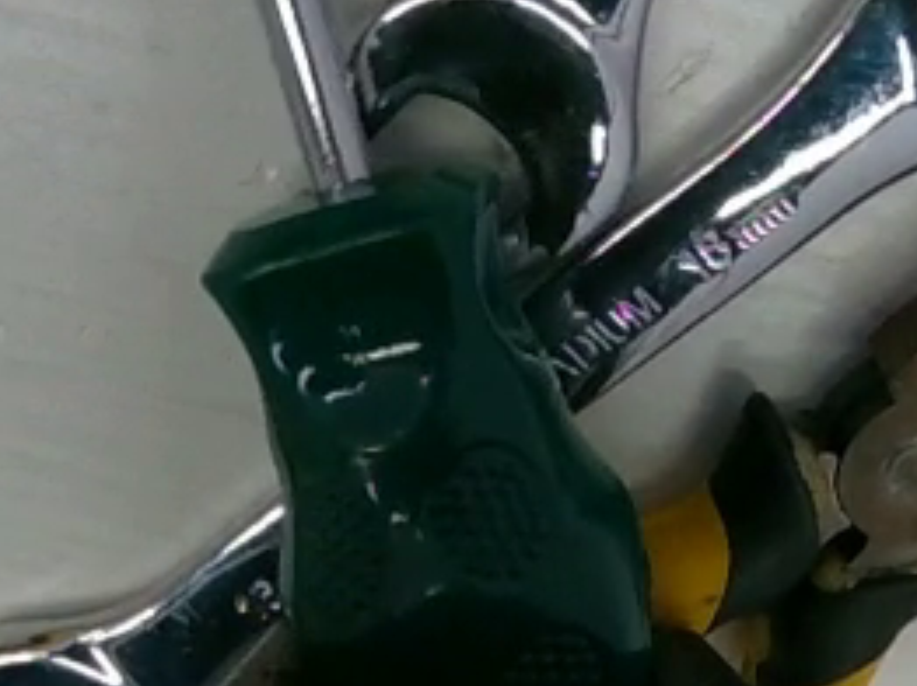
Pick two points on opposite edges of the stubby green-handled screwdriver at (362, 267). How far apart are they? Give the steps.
Physical size ≈ 2.5 cm
Endpoints: (221, 303), (499, 234)
Apparent size = √((499 − 221)² + (303 − 234)²) = 286 px
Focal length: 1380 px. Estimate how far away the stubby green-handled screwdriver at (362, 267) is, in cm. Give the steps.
Distance = focal length × physical size ÷ apparent size = 1380 × 2.5 ÷ 286 = 12.1 cm
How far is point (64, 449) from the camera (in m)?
0.145
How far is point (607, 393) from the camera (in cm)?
14.5
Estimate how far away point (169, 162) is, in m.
0.128
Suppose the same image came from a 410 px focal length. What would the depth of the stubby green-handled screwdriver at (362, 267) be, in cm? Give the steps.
Distance = focal length × physical size ÷ apparent size = 410 × 2.5 ÷ 286 = 3.6 cm
